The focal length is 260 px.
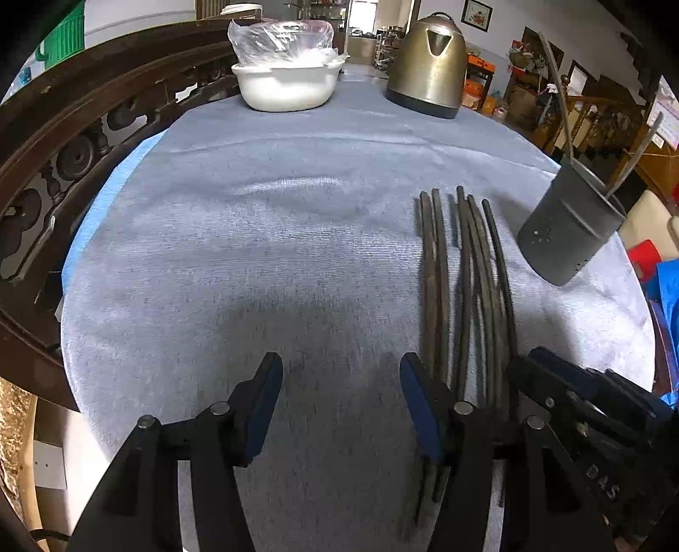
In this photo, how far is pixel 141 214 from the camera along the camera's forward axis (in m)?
0.183

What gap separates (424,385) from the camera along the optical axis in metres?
0.090

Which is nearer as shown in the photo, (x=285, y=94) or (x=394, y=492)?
(x=394, y=492)

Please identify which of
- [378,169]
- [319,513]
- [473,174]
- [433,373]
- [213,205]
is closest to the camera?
[319,513]

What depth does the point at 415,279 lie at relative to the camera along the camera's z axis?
170mm

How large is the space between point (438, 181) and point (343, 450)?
25.7 cm

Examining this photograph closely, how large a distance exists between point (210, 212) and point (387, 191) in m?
0.155

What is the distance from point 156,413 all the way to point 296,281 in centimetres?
11.8

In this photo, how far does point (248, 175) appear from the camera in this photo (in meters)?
0.219

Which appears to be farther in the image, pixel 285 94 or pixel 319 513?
pixel 285 94

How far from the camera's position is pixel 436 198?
0.213 metres

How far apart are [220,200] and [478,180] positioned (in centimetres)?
28.3

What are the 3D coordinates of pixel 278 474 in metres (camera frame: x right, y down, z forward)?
(-0.029, 0.089, 0.101)

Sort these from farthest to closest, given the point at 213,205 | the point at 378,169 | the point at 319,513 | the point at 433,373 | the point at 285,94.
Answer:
the point at 285,94 > the point at 378,169 > the point at 213,205 > the point at 433,373 > the point at 319,513

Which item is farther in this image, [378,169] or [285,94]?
[285,94]

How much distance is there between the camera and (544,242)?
0.171 m

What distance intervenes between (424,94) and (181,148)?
417 millimetres

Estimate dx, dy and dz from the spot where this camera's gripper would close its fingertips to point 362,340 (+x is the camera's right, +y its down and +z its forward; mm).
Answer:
(13, -7, 13)

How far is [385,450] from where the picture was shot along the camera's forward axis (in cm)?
11.2

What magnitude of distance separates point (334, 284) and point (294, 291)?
0.025 meters

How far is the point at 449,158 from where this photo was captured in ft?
0.929

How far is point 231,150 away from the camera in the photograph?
24.7 centimetres

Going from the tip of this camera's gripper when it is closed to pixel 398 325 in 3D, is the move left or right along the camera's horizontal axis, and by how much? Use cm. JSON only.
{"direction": "right", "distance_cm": 3.5}

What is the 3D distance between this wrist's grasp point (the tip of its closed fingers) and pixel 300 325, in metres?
0.031

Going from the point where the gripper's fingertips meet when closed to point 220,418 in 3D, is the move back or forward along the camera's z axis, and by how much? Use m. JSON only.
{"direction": "back", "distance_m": 0.063}

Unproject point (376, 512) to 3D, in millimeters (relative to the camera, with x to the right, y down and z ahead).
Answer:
(18, 109, 93)

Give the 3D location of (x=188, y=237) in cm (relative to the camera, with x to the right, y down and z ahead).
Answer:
(-11.6, -4.1, 17.3)
